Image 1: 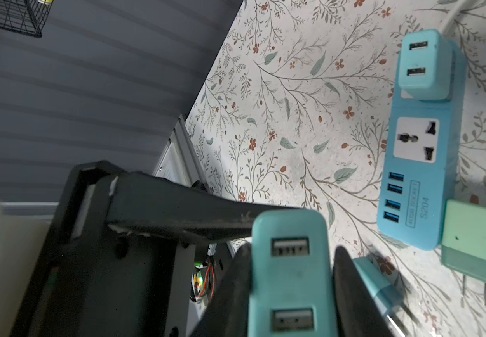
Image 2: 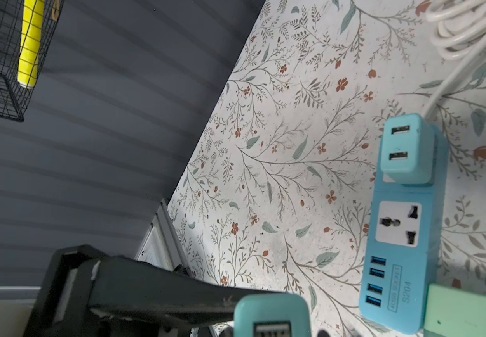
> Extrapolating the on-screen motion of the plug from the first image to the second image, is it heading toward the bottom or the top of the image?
the bottom
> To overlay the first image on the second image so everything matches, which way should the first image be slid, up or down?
down
